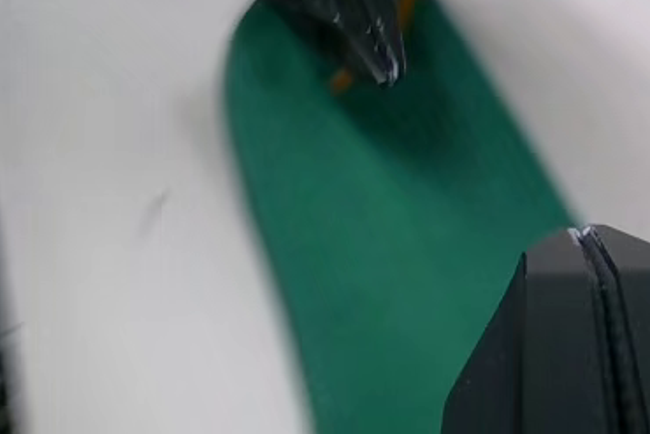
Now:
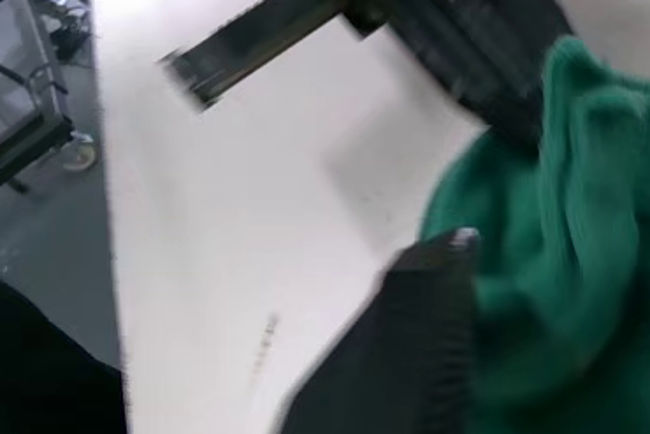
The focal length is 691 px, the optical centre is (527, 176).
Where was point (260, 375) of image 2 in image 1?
[137, 233]
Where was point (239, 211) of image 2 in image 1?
[120, 105]
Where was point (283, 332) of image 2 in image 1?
[162, 201]
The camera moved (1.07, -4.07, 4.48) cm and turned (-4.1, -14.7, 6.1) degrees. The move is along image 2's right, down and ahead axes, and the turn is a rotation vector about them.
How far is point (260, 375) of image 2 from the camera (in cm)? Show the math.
In image 1: (137, 233)
Lens distortion: small
Corrected for the turn = (137, 233) rotated by (4.1, 14.7, -6.1) degrees = (351, 208)
Parallax in y = 208 - 375 = -167 px
Pixels from centre = 208 - 176 = 32 px
Depth = (focal length · move down - pixels from centre · move ahead) / parallax = (691 · (-4.07) - 32 · 4.48) / (-167) = (-2812.37 - 143.36) / (-167) = -2955.73 / (-167) = 17.7 cm
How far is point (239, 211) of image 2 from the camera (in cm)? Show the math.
In image 1: (120, 105)
Lens distortion: small
Corrected for the turn = (120, 105) rotated by (4.1, 14.7, -6.1) degrees = (322, 95)
Parallax in y = 95 - 211 = -116 px
Pixels from centre = 95 - 176 = -81 px
Depth = (focal length · move down - pixels from centre · move ahead) / parallax = (691 · (-4.07) - (-81) · 4.48) / (-116) = (-2812.37 - (-362.88)) / (-116) = -2449.49 / (-116) = 21.1 cm
